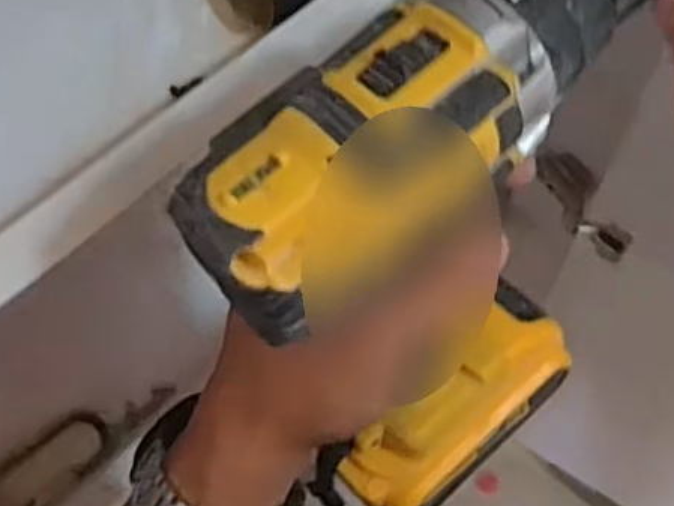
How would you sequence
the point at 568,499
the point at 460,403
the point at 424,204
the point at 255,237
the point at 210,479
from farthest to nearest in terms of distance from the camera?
1. the point at 568,499
2. the point at 460,403
3. the point at 210,479
4. the point at 424,204
5. the point at 255,237

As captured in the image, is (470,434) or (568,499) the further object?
(568,499)

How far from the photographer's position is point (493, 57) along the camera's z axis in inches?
9.82

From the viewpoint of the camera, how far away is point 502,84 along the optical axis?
249 millimetres

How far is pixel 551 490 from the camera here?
1416mm

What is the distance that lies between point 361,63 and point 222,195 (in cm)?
5.7

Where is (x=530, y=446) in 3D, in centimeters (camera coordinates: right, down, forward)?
(31.1, 30.8, 143.2)

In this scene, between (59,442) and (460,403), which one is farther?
(59,442)

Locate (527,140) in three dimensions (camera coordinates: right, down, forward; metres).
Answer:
(0.060, -0.035, 0.275)

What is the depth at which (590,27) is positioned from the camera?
26.7cm

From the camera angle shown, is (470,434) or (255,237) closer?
(255,237)

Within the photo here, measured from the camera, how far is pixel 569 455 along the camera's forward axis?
1.407 metres

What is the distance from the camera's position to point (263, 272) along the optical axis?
9.26 inches

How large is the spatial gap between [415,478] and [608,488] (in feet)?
3.655

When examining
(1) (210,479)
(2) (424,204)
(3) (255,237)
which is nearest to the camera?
(3) (255,237)

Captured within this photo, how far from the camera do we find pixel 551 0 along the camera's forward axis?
261 millimetres

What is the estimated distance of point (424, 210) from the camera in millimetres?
263

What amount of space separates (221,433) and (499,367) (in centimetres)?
12.4

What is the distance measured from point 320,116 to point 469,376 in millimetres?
157

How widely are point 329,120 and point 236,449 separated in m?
0.124

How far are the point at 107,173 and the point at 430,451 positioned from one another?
0.168 meters

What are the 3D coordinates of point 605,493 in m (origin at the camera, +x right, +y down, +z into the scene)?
(0.416, 0.369, 1.382)

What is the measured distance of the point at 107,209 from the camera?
0.322m
